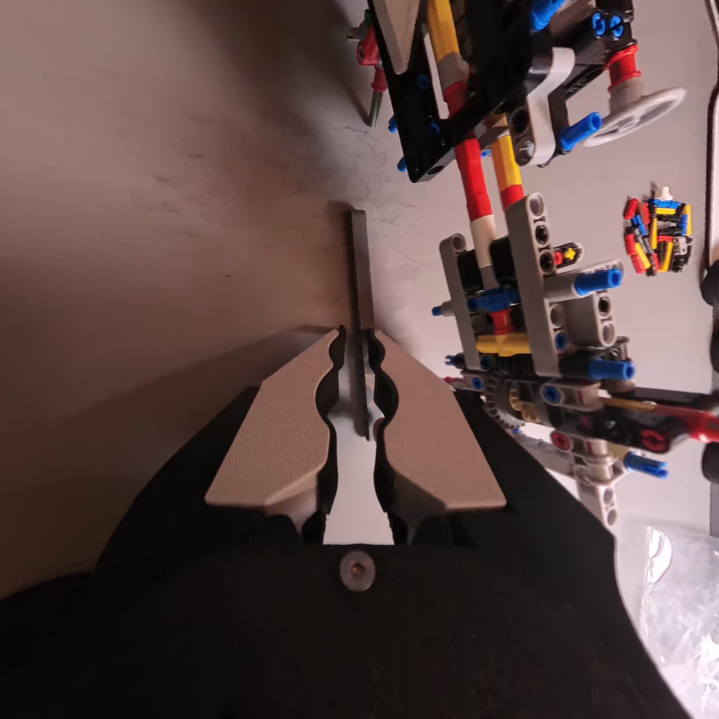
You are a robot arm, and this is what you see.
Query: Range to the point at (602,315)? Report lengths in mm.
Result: 85 millimetres
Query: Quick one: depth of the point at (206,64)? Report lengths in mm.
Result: 129 millimetres
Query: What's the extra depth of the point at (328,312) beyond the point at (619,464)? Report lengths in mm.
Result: 65 millimetres
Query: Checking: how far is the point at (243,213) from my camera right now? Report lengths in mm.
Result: 138 millimetres
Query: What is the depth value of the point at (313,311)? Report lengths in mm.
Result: 153 millimetres
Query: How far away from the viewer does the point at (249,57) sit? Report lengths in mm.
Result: 134 millimetres
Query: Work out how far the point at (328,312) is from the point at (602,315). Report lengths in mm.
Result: 111 millimetres
